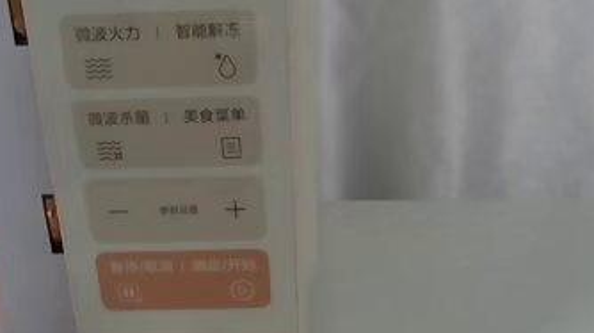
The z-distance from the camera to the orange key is 23.9 cm.
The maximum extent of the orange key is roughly 5.8 cm.
